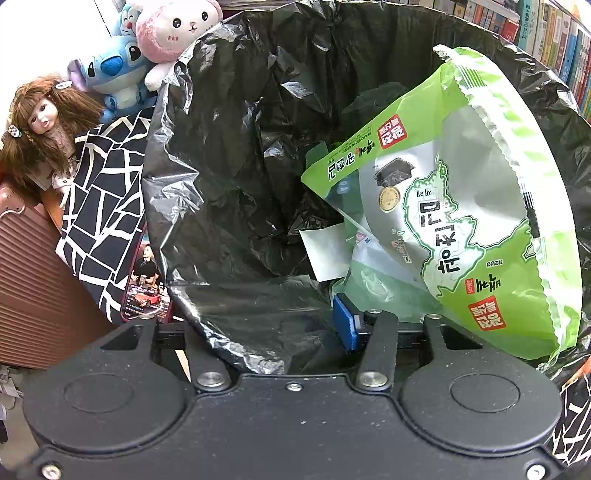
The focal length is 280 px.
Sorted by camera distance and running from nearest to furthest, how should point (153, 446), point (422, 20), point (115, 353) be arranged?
point (153, 446)
point (115, 353)
point (422, 20)

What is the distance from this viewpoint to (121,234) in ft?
1.169

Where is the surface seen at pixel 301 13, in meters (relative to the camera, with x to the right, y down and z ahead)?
(0.006, -0.185, 0.177)

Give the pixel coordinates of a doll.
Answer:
(40, 125)

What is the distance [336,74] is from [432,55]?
0.301ft

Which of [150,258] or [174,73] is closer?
[174,73]

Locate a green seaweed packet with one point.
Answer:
[461, 221]

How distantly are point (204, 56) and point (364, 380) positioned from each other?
0.652 ft

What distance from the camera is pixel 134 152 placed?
16.36 inches

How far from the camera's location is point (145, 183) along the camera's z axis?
0.317 ft

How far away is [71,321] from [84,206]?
0.928 feet

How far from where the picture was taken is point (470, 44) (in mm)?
153

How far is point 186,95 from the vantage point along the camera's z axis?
5.54 inches

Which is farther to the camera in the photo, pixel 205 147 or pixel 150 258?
pixel 150 258

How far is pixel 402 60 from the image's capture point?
200 mm

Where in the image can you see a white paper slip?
[325, 254]

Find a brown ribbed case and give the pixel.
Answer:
(33, 266)

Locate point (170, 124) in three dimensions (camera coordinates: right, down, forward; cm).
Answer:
(-6.1, -5.5, 12.0)

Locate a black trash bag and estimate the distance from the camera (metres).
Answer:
(229, 155), 0.202 metres

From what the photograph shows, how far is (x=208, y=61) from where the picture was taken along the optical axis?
158 millimetres

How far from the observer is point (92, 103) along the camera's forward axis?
0.373 metres
